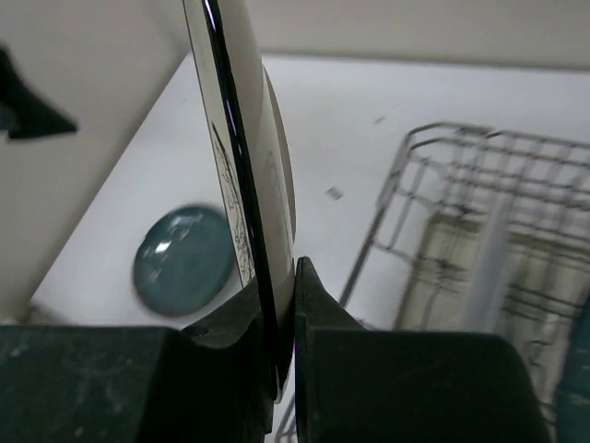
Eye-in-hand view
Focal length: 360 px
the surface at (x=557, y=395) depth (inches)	15.1
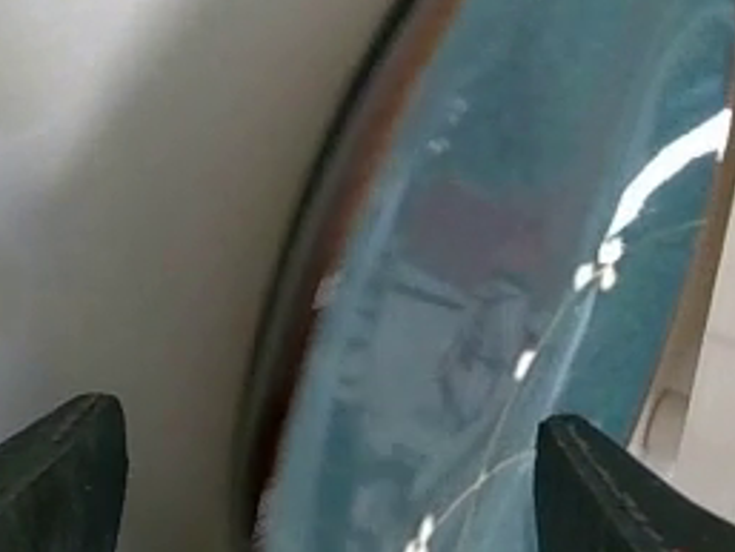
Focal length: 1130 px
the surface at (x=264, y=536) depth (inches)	7.0
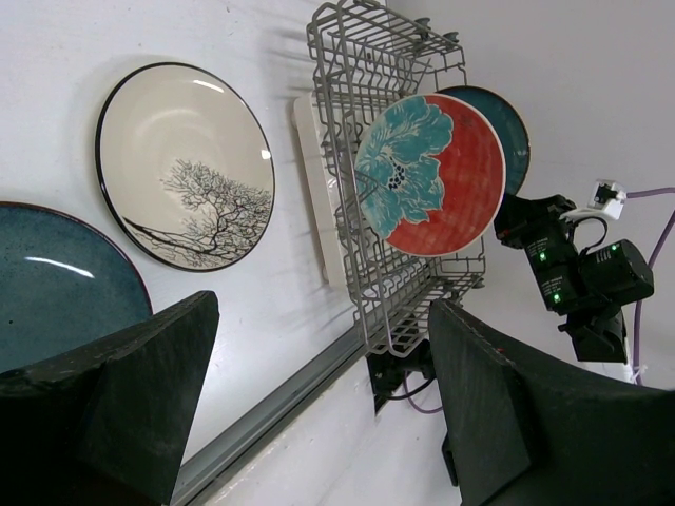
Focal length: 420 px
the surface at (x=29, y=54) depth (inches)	12.8
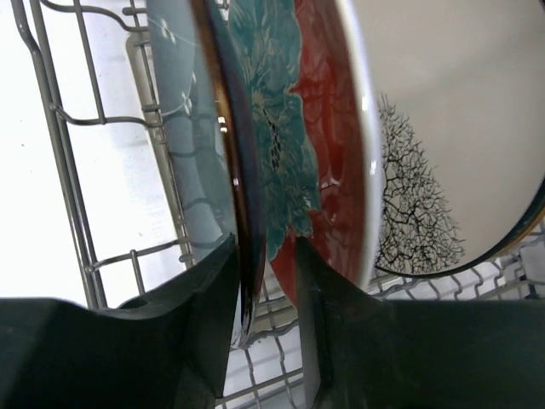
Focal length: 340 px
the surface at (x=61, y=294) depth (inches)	11.9
